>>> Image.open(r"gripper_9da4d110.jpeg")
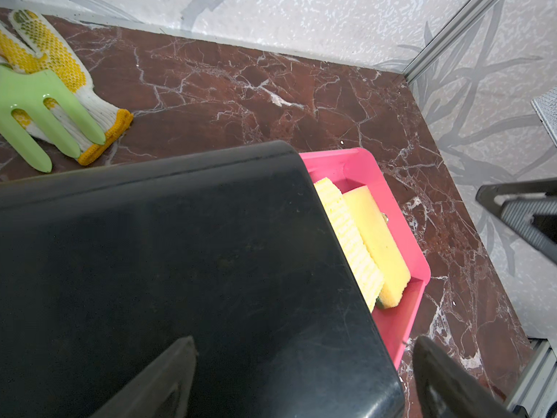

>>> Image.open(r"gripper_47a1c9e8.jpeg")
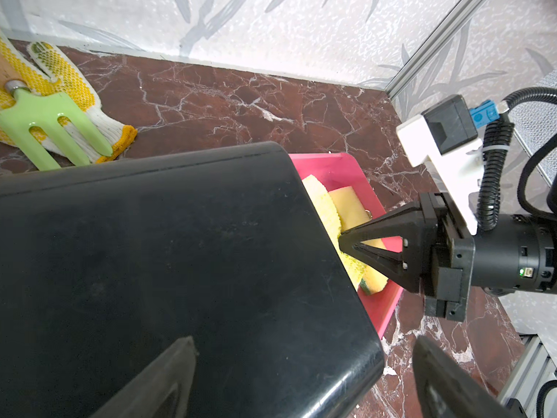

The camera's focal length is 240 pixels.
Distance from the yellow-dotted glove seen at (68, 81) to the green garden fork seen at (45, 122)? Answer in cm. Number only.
6.8

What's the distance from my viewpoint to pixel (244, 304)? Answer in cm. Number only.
13.5

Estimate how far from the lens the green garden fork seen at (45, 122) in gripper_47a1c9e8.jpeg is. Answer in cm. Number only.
30.1

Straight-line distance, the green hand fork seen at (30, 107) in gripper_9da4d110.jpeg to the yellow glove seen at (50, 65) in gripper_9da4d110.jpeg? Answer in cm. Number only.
5.5

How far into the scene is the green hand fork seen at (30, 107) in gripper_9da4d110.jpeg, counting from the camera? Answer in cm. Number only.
27.1

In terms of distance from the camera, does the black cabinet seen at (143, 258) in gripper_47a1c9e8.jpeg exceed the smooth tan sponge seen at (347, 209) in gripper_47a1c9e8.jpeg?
No.

